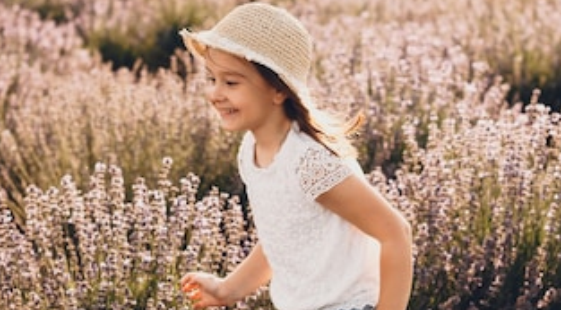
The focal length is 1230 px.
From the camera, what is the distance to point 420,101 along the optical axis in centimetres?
461

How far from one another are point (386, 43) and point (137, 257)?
9.43 feet

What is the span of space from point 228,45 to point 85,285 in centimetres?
85

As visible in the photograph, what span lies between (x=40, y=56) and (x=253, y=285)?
3758 mm

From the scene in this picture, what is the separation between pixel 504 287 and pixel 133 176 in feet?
5.40

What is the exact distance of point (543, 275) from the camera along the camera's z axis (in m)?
3.39

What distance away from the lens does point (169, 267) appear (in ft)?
10.5

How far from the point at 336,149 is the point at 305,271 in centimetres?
28

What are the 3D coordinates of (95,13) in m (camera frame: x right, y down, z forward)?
(-1.21, -0.93, 8.11)

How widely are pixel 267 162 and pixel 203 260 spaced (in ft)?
1.73

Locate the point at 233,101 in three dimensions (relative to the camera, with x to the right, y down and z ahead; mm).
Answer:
(-101, -116, 2668)

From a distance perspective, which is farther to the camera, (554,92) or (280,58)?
(554,92)

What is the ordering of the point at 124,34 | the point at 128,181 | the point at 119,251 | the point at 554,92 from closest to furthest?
the point at 119,251, the point at 128,181, the point at 554,92, the point at 124,34

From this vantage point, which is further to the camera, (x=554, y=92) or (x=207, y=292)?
(x=554, y=92)

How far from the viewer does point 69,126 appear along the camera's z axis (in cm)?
482

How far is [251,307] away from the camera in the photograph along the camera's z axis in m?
3.12

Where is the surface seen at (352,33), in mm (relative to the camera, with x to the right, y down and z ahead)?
(349, -592, 5996)

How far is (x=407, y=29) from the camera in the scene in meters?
5.86

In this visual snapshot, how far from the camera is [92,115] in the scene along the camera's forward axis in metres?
4.74

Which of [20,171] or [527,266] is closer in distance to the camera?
[527,266]

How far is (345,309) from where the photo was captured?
267cm

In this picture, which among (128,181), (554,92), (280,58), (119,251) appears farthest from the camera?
(554,92)

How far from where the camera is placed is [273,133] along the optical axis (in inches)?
108
